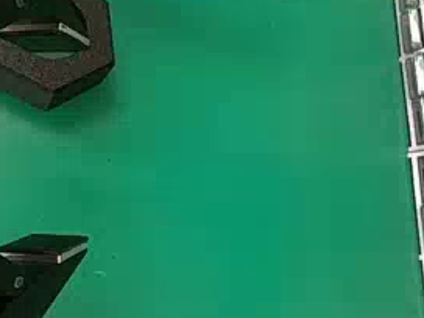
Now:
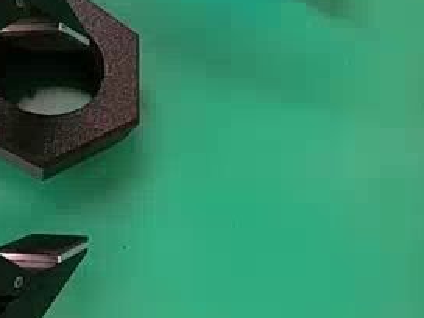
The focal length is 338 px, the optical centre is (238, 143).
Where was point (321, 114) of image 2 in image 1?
[256, 63]
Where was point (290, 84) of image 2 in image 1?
[230, 40]
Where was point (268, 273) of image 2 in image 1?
[220, 180]
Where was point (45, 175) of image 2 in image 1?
[51, 104]
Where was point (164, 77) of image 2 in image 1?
[130, 34]
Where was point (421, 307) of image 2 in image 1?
[338, 208]
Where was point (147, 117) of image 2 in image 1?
[120, 64]
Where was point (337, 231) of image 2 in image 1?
[271, 151]
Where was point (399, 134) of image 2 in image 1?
[320, 79]
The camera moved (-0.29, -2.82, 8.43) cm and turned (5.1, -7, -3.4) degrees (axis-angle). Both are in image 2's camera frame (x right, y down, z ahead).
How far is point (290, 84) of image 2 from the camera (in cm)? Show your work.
Match in image 1: (230, 40)
Lens distortion: small
Without the rotation = (230, 40) rotated by (-5.1, 7, 3.4) degrees = (276, 73)
Shift in x = 276 - 290 = -14 px
Pixels from centre = 276 - 238 = 38 px
Depth = (focal length * move right - pixels from centre * move ahead) / shift = (338 * (-0.29) - 38 * 8.43) / (-14) = (-98.02 - 320.34) / (-14) = -418.36 / (-14) = 29.9 cm
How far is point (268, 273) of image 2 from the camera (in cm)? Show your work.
Match in image 1: (220, 180)
Lens distortion: small
Without the rotation = (220, 180) rotated by (-5.1, 7, 3.4) degrees = (258, 211)
Shift in y = 211 - 273 = -62 px
Pixels from centre = 211 - 143 = 68 px
Depth = (focal length * move down - pixels from centre * move ahead) / shift = (338 * (-2.82) - 68 * 8.43) / (-62) = (-953.16 - 573.24) / (-62) = -1526.4 / (-62) = 24.6 cm
